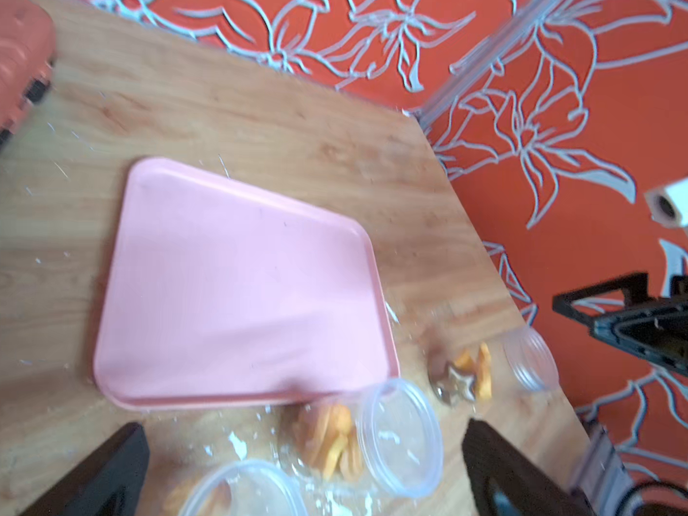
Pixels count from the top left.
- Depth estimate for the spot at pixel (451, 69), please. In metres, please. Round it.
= 0.80
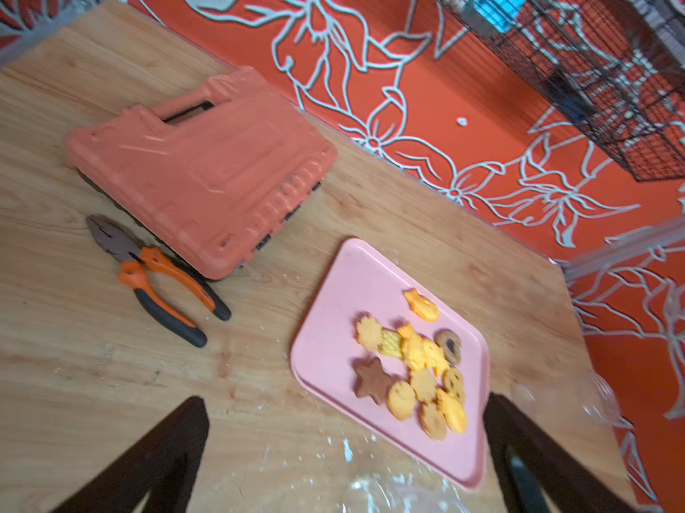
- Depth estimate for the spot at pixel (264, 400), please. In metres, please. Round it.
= 0.31
